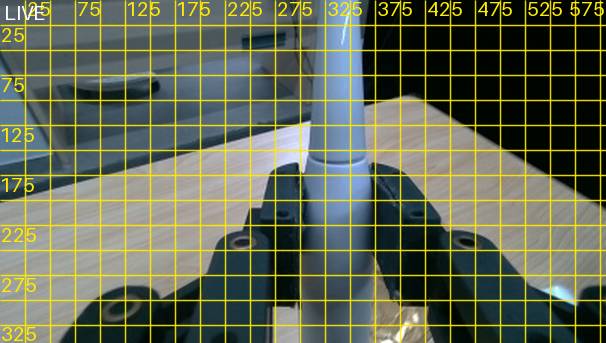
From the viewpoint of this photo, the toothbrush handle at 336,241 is nine centimetres away.
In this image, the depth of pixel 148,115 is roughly one hundred fifty-three centimetres.
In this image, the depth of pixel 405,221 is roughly eight centimetres.
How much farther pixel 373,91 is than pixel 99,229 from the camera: one hundred fourteen centimetres.
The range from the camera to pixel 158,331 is six centimetres.
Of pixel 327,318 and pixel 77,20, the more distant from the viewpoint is pixel 77,20.
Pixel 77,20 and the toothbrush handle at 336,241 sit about one hundred twenty-eight centimetres from each other.
